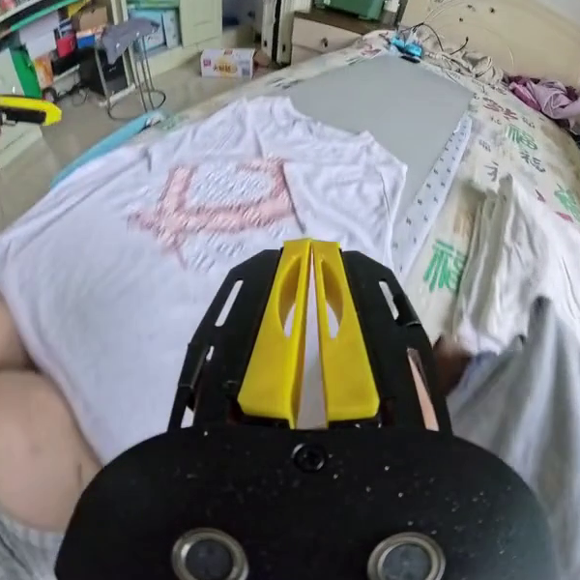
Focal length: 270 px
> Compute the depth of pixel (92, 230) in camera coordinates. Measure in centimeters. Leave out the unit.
36.9
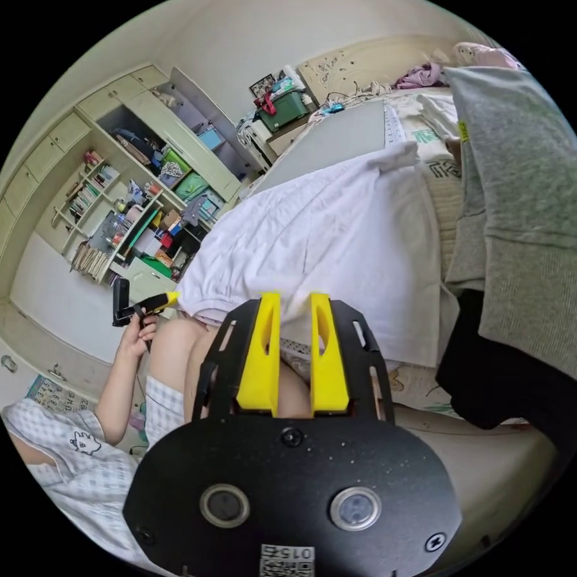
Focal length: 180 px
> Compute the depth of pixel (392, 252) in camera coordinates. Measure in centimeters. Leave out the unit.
18.1
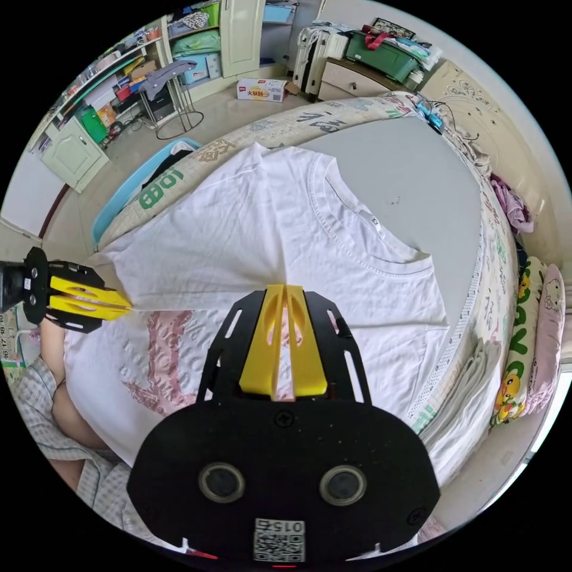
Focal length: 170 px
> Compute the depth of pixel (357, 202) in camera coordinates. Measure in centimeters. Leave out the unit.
23.8
